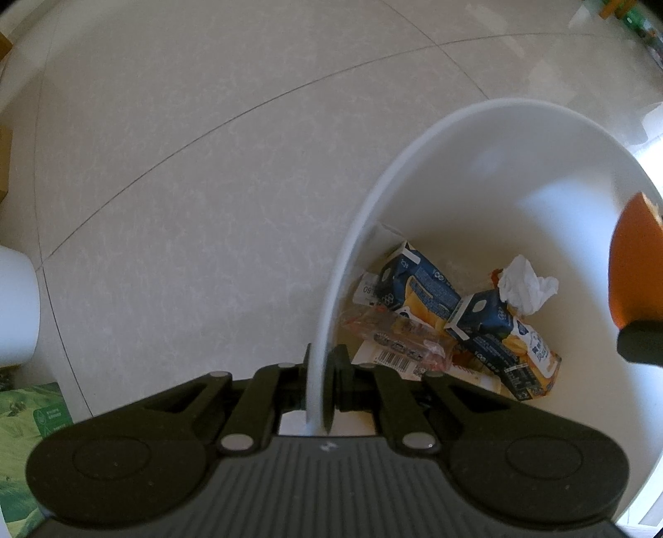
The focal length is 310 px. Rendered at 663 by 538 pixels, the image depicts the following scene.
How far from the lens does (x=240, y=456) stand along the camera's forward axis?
0.177ft

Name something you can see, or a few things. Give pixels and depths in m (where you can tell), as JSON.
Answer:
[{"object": "white plastic bin", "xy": [489, 137]}, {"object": "barcoded paper label", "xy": [394, 358]}, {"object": "pale tiled floor", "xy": [187, 166], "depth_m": 0.321}, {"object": "crumpled white tissue", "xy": [526, 288]}, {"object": "clear plastic wrapper", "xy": [394, 333]}]

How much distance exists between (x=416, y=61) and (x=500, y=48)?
17.1cm

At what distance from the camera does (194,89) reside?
1.100 ft

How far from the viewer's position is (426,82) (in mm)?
330

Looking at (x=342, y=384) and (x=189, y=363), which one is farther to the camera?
(x=189, y=363)

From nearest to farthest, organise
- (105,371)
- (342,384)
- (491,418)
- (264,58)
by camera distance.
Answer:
(491,418) → (342,384) → (105,371) → (264,58)

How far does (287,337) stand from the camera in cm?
28.7

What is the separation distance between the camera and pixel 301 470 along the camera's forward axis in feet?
0.167

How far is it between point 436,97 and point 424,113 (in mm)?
37

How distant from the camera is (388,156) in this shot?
31.5 cm

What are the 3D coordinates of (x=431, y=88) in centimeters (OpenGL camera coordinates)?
(11.7, 25.4, -32.8)

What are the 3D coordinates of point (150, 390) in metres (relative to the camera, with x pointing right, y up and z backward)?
(-0.218, -0.126, -0.279)

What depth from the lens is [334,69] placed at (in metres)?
0.337

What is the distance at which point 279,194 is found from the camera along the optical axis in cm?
30.9

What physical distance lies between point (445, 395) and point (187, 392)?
7.4 cm

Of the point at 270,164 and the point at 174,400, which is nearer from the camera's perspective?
the point at 174,400

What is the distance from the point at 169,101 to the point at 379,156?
0.320 metres
